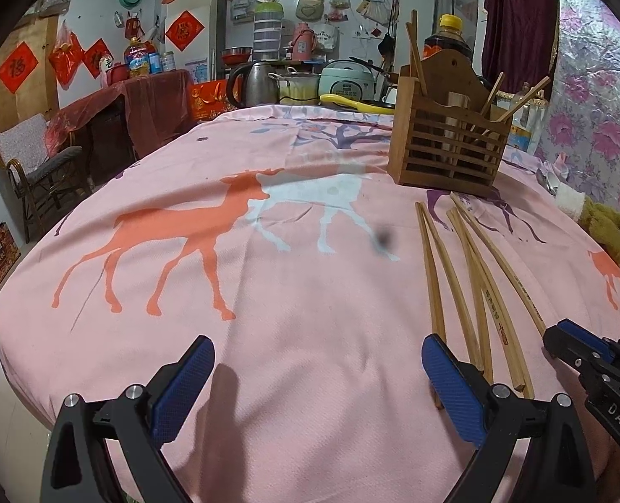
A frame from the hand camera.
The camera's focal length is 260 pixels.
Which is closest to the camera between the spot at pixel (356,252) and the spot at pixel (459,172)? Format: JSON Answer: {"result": "spot at pixel (356,252)"}
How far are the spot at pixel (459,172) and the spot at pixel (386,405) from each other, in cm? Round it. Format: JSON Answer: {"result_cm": 30}
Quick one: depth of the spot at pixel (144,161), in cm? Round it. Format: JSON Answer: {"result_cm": 36}
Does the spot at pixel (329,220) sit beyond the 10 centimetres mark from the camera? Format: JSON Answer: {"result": true}
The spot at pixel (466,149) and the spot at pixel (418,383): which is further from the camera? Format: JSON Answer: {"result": "spot at pixel (466,149)"}
